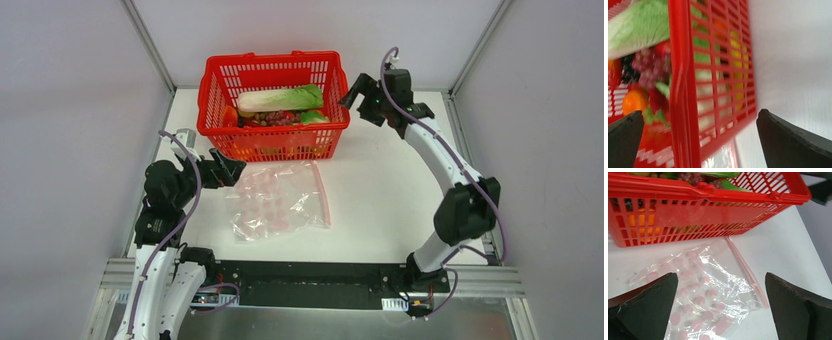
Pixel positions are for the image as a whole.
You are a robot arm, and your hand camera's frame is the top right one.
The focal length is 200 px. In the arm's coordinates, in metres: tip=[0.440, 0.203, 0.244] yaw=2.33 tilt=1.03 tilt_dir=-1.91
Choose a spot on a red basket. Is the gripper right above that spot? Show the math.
Red basket: pixel (677, 70)
Spot straight below the gripper: (779, 98)
Error right in the image ≈ -0.016 m
Error up in the image ≈ 0.031 m
Image right, in the arm's axes = (cos(yaw), sin(yaw)) = (cos(2.33), sin(2.33)) = (-0.688, 0.725)
Image up, in the arm's axes = (-sin(yaw), cos(yaw)) = (-0.725, -0.688)
Move = error right * image right + error up * image up = -0.016 * (-0.688, 0.725) + 0.031 * (-0.725, -0.688) = (-0.011, -0.033) m
Goal = tip + move = (0.440, 0.203) + (-0.011, -0.033) = (0.429, 0.170) m
Length of the move = sqrt((-0.011)^2 + (-0.033)^2) = 0.035 m
Lined up (within 0.02 m)? 0.035 >= 0.02, so no
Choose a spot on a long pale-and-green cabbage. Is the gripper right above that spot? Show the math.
Long pale-and-green cabbage: pixel (631, 27)
Spot straight below the gripper: (779, 98)
Error right in the image ≈ -0.188 m
Error up in the image ≈ 0.114 m
Image right, in the arm's axes = (cos(yaw), sin(yaw)) = (cos(2.33), sin(2.33)) = (-0.688, 0.725)
Image up, in the arm's axes = (-sin(yaw), cos(yaw)) = (-0.725, -0.688)
Move = error right * image right + error up * image up = -0.188 * (-0.688, 0.725) + 0.114 * (-0.725, -0.688) = (0.047, -0.215) m
Goal = tip + move = (0.440, 0.203) + (0.047, -0.215) = (0.487, -0.012) m
Length of the move = sqrt(0.047^2 + (-0.215)^2) = 0.220 m
Lined up (within 0.02 m)? 0.220 >= 0.02, so no
